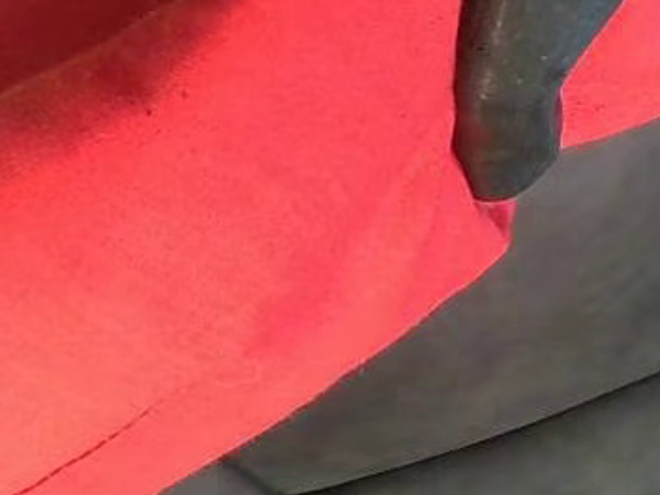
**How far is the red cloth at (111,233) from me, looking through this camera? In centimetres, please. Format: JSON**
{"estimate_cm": 6.0}

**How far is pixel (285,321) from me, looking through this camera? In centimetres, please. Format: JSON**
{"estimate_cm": 7.1}

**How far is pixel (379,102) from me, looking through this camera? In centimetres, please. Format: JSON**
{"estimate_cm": 6.0}

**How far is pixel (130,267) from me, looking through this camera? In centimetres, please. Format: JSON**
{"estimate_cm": 6.2}

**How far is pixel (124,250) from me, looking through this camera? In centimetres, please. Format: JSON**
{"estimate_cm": 6.1}

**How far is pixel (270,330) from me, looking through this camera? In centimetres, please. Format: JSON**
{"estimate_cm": 7.0}

